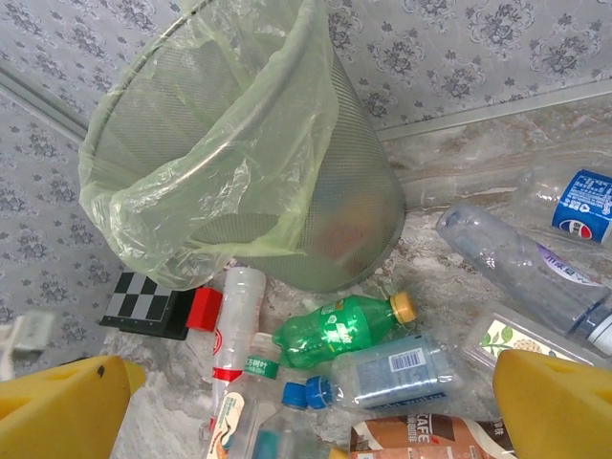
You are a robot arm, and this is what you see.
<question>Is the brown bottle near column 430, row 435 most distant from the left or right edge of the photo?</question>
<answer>Left</answer>
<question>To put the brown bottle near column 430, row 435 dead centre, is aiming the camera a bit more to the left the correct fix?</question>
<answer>No</answer>
